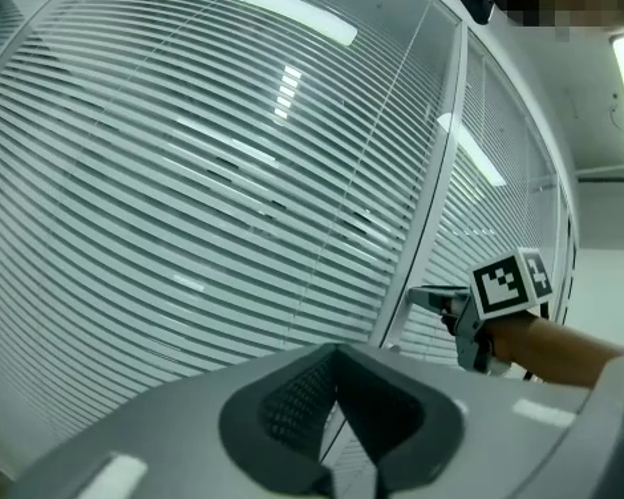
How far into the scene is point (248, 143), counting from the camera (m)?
0.271 m
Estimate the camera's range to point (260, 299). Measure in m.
0.283 m
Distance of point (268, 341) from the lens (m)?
0.287 m
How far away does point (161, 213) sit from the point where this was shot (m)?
0.240 m
